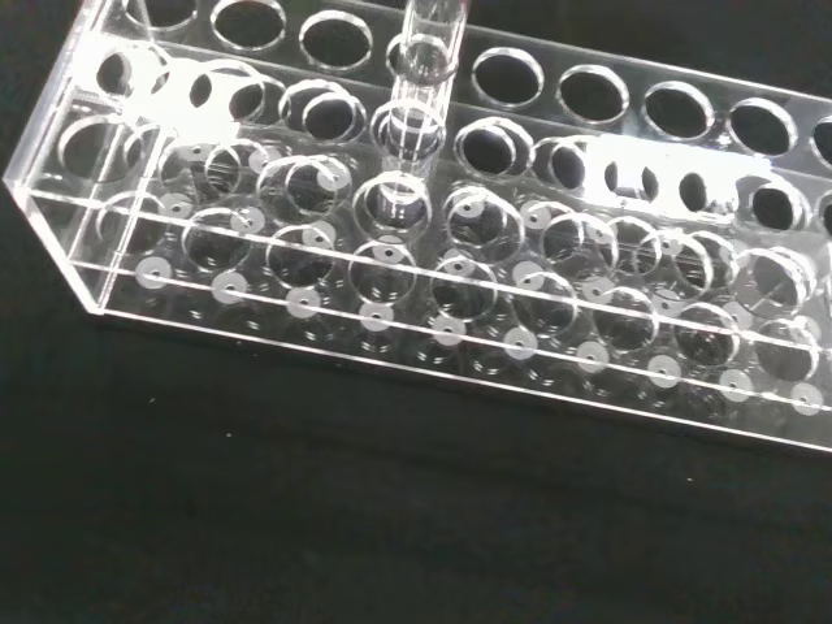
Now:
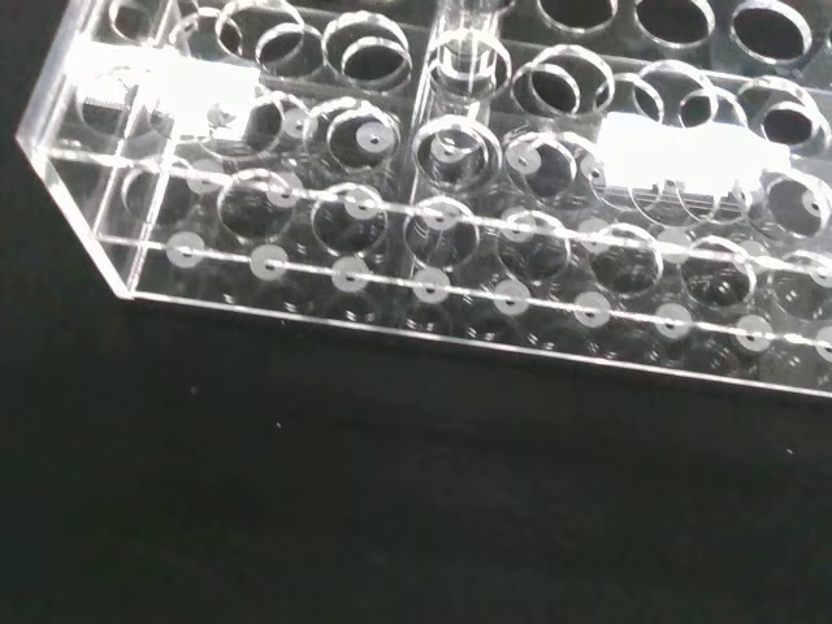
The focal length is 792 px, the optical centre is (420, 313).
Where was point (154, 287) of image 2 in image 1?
[122, 306]
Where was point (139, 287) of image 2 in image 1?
[109, 305]
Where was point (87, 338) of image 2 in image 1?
[59, 350]
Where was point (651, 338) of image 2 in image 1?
[572, 374]
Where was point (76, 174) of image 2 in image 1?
[54, 209]
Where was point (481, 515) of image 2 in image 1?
[409, 525]
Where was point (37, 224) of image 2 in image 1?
[18, 242]
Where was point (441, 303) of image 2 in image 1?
[387, 332]
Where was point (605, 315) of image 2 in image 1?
[528, 352]
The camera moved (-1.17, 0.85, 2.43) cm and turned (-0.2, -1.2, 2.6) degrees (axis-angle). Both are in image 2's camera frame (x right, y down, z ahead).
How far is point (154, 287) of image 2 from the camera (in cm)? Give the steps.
Same point in image 1: (122, 306)
Lens distortion: small
With the camera's turn undone = (122, 306) rotated by (0.2, 1.2, -2.6) degrees = (141, 316)
Parallax in y = 316 − 287 = 29 px
Pixels from centre = 316 − 313 = 3 px
Depth = (focal length × move down − pixels from centre × move ahead) / parallax = (792 × 0.85 − 3 × 2.43) / 29 = (673.2 − 7.29) / 29 = 665.91 / 29 = 23.0 cm
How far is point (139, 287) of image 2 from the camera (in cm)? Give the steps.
Same point in image 1: (109, 305)
Lens distortion: small
With the camera's turn undone = (109, 305) rotated by (0.2, 1.2, -2.6) degrees = (128, 316)
Parallax in y = 316 − 287 = 29 px
Pixels from centre = 316 − 313 = 3 px
Depth = (focal length × move down − pixels from centre × move ahead) / parallax = (792 × 0.85 − 3 × 2.43) / 29 = (673.2 − 7.29) / 29 = 665.91 / 29 = 23.0 cm
